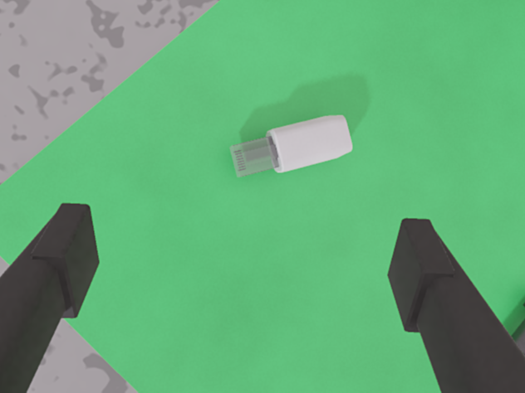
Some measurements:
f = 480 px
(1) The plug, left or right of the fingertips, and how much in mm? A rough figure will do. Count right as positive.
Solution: 15
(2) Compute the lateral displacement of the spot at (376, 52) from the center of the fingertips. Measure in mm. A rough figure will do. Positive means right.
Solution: 50
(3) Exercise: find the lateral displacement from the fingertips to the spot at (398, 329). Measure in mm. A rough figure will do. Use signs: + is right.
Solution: 59
